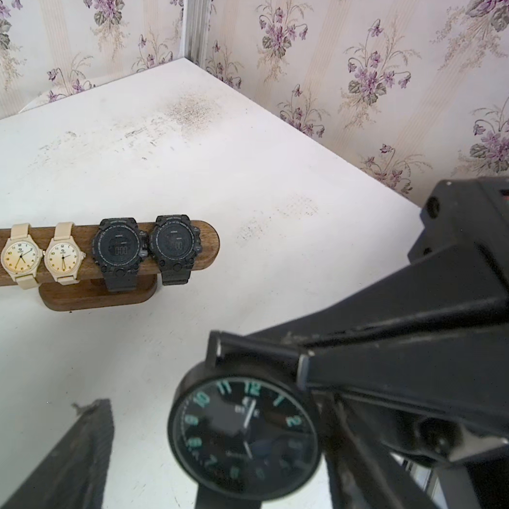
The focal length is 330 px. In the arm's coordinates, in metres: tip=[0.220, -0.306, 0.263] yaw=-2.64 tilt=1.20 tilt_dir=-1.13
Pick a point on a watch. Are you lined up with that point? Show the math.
Watch: pixel (246, 429)
Spot straight below the gripper: (219, 413)
Gap right in the picture: about 0.006 m
Gap up in the picture: about -0.006 m
Picture right, in the arm's axes = (cos(yaw), sin(yaw)) = (cos(-2.64), sin(-2.64)) = (-0.877, -0.481)
Picture up, in the arm's axes = (-sin(yaw), cos(yaw)) = (0.481, -0.877)
Move = gap right * picture right + gap up * picture up = 0.006 * (-0.877, -0.481) + (-0.006) * (0.481, -0.877) = (-0.008, 0.002) m
Target = tip + move = (0.220, -0.306) + (-0.008, 0.002) = (0.212, -0.304) m
Length of the move = sqrt((-0.008)^2 + 0.002^2) = 0.008 m
Lined up (within 0.02 m)? 0.008 < 0.02, so yes
